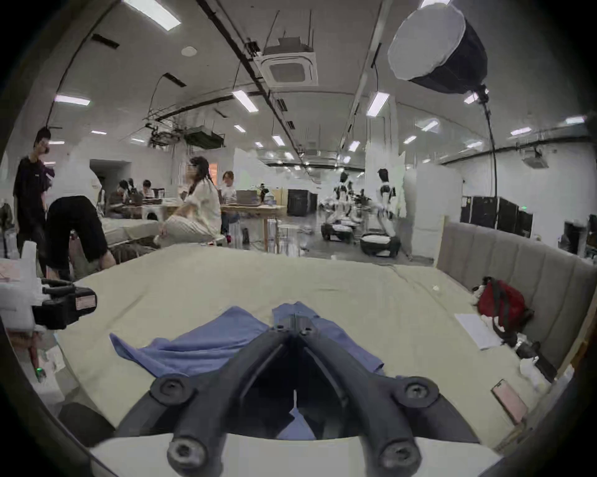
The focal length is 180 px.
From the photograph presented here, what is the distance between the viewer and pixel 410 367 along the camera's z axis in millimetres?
302

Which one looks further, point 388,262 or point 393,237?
point 393,237

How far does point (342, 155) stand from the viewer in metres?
7.347

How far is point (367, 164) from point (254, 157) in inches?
201.07

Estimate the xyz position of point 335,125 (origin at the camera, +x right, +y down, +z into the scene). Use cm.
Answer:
(160.1, -493.3, 660.0)

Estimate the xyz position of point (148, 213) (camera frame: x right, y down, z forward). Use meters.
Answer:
(-2.355, -0.403, 2.115)

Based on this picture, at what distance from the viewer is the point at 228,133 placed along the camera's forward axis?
645.2cm

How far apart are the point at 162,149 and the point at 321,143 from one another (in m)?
7.156

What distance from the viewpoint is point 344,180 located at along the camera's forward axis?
12.042 feet

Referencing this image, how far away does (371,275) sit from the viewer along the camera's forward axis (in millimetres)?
885

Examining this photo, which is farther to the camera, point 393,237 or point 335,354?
point 393,237

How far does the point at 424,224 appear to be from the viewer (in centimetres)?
260.5

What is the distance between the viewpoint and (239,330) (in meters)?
0.430

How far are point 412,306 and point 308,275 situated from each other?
1.640ft

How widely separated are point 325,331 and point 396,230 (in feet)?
11.550

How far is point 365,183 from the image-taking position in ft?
18.052

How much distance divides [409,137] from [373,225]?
5226mm

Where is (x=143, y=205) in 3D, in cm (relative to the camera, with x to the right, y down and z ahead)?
(-249.2, -54.2, 210.2)

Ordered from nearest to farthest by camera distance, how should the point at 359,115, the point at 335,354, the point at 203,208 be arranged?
1. the point at 335,354
2. the point at 203,208
3. the point at 359,115

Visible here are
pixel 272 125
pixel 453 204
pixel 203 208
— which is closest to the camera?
pixel 203 208

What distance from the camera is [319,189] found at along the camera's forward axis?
7.740 metres

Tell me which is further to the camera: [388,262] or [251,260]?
[388,262]

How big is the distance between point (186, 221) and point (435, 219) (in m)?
3.571
